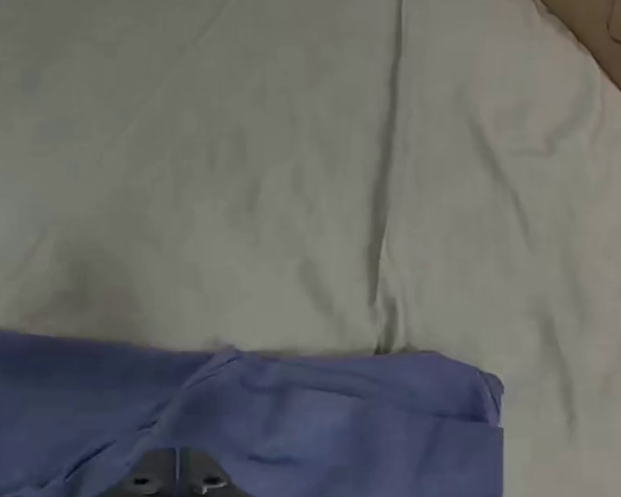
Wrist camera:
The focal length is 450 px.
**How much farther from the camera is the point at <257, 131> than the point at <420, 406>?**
13.0 centimeters

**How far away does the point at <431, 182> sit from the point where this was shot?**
34.9 centimeters

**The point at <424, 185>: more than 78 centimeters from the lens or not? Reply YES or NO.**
NO

